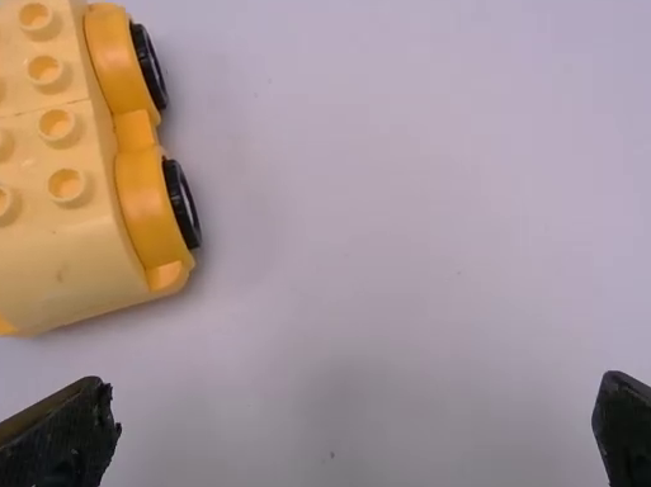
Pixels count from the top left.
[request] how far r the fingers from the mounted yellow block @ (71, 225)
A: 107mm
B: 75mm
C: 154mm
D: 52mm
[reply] B
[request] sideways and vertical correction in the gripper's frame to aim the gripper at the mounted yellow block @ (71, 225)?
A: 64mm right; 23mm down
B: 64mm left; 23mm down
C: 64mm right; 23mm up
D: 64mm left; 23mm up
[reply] D
